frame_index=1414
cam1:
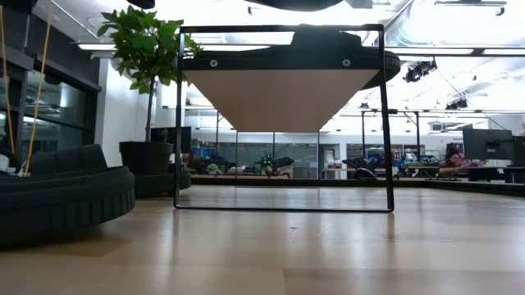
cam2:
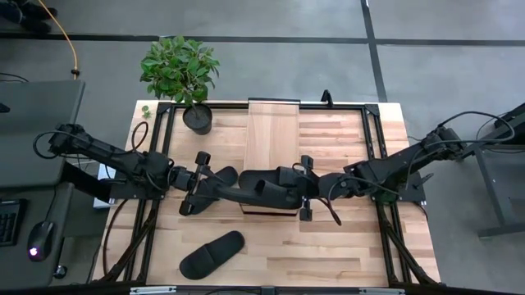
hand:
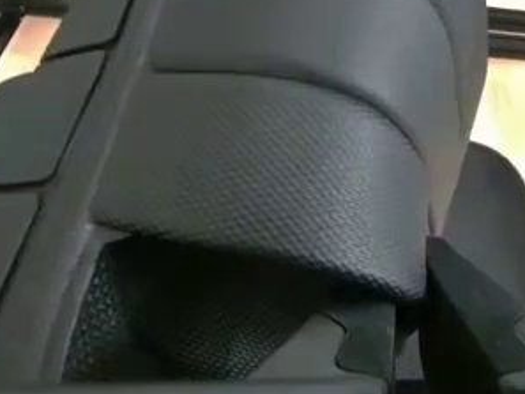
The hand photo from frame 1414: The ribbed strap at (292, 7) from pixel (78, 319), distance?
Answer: approx. 58 mm
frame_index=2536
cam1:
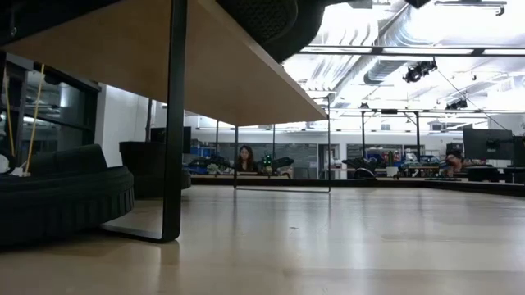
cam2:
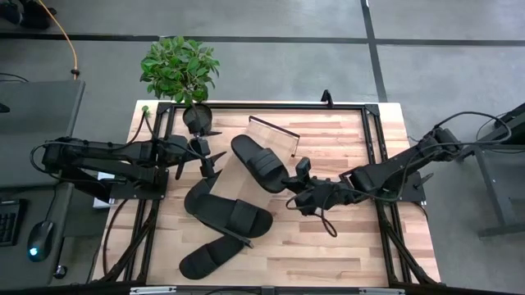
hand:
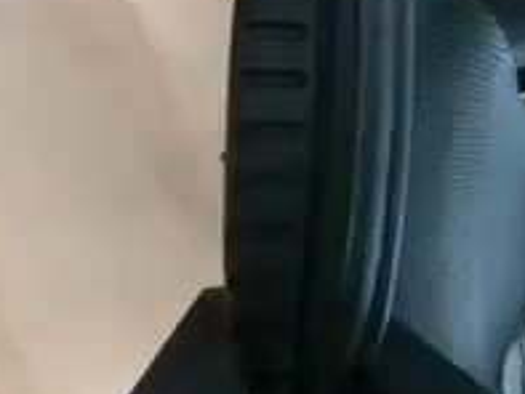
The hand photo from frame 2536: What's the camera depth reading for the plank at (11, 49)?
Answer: approx. 208 mm
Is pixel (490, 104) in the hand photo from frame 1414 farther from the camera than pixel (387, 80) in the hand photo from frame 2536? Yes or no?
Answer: yes
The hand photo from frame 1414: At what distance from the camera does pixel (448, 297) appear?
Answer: approx. 77 mm
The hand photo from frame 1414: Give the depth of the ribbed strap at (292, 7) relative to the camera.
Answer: approx. 94 mm
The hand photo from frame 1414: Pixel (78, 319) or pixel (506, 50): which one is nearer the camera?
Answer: pixel (78, 319)
